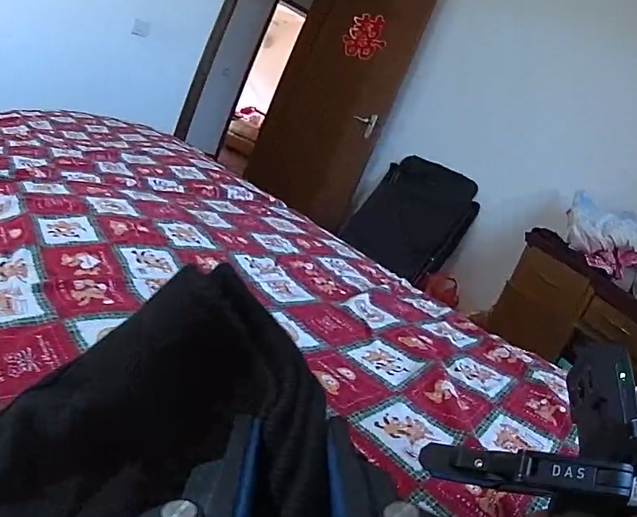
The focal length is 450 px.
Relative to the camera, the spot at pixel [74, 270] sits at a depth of 410 millimetres.
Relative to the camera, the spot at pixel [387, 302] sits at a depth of 675 millimetres.
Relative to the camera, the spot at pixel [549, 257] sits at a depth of 1378 millimetres.
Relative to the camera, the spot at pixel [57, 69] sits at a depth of 1710 millimetres.
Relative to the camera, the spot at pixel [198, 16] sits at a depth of 2083 millimetres.
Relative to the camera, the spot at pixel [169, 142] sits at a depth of 1225 millimetres.
